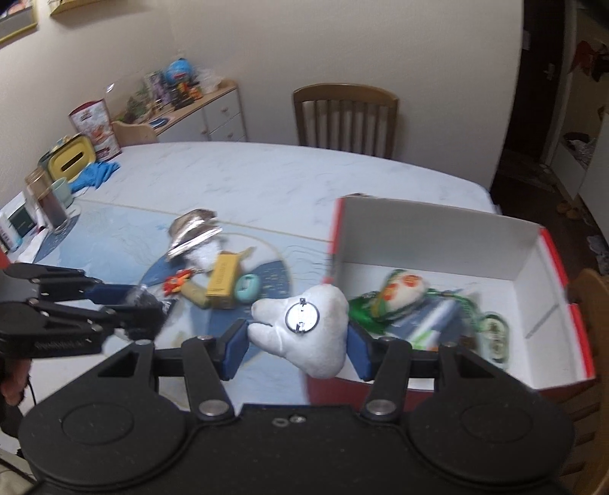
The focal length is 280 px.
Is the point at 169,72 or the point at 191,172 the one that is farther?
the point at 169,72

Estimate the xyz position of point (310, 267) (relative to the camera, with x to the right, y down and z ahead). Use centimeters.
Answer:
(1.7, 1.1, 39.8)

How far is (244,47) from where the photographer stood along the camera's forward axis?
3.419 feet

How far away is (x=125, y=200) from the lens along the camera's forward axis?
0.590 metres

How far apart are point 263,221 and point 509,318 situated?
41.5 cm

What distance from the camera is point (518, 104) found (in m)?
1.747

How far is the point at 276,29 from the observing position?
37.17 inches

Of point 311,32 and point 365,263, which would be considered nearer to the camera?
point 365,263

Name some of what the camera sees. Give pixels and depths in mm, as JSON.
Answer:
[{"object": "white tooth-shaped plush", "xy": [305, 331], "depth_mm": 131}]

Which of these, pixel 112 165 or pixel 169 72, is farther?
pixel 169 72

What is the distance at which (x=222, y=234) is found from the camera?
46.2 centimetres

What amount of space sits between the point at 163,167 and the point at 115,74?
0.707 m

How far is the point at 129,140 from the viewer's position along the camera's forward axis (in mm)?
852

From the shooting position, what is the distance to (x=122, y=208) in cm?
56.6

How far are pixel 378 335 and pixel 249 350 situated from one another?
15.0cm

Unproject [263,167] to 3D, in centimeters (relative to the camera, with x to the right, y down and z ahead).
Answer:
(-7.7, -20.4, 60.5)

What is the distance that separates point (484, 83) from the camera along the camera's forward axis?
818 mm

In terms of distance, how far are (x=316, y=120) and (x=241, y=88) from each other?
0.429 m
